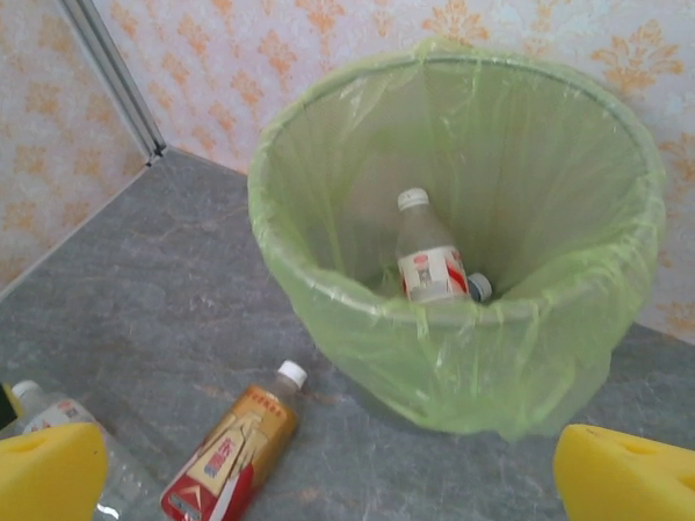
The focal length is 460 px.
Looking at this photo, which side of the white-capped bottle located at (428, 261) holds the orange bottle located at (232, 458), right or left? left
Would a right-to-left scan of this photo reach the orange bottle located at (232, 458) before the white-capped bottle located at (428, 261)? no
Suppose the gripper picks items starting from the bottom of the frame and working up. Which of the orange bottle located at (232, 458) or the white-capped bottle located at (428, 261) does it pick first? the orange bottle
